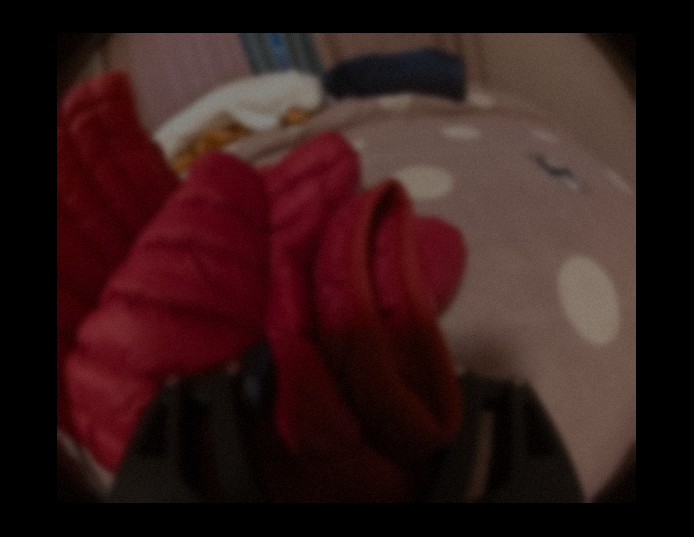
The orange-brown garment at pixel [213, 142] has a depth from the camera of 420 mm.
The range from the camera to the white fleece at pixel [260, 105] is 382 mm.
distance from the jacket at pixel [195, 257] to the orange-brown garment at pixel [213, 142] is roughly 522 mm
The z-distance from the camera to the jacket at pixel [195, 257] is 99 mm.
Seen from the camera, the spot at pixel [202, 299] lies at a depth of 91 mm.
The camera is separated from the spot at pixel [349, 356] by 77 mm.
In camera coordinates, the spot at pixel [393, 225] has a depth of 102 mm.
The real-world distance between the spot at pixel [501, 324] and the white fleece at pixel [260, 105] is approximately 576 mm.
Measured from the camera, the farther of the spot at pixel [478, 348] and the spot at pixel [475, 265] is the spot at pixel [475, 265].
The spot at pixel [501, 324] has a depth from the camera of 101 mm.
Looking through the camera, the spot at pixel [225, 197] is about 127 mm away.
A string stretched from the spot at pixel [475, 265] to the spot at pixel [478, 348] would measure 56 mm.
